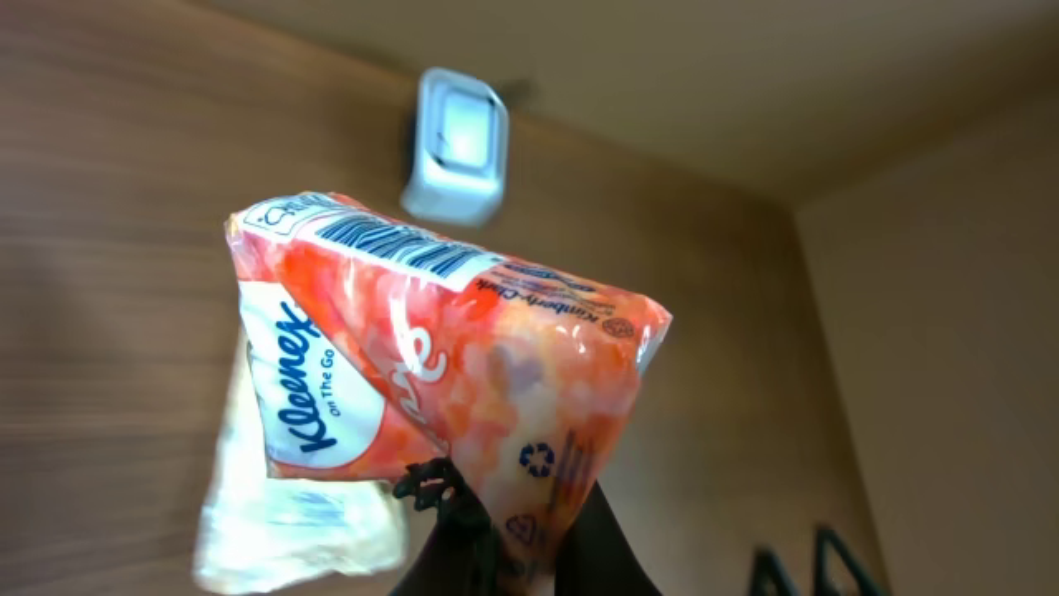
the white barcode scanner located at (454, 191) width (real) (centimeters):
9.6
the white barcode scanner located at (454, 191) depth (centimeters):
52.2
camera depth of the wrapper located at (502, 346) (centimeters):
6.8
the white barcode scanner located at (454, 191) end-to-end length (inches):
5.7
